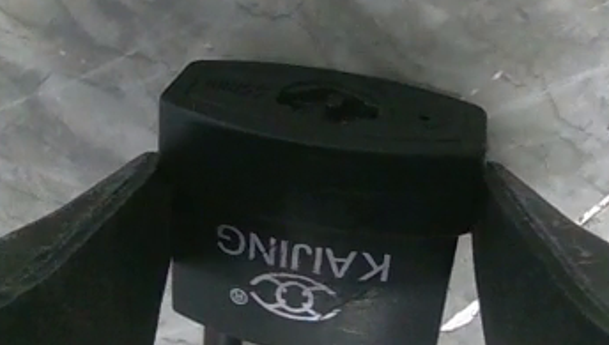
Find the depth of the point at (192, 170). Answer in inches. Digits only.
5.3
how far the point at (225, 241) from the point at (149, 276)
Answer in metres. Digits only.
0.016
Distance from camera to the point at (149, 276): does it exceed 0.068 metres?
Yes.
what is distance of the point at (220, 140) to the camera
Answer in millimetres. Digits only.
131
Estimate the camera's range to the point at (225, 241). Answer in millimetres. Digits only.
139
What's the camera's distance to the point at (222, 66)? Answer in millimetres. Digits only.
148
